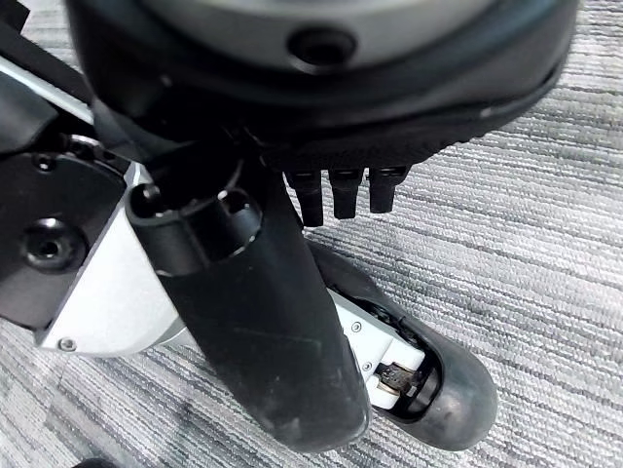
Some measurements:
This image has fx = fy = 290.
Q: I want to know how far the point at (420,118) is from the camera.
A: Around 2.1 inches
Q: I want to know how far the point at (128,72) is from the camera.
A: Around 1.9 inches
Q: I want to know how far the point at (387,73) is from the camera.
A: Around 1.8 inches
Q: I want to know how far the point at (222,310) is from the camera.
A: Around 2.8 inches
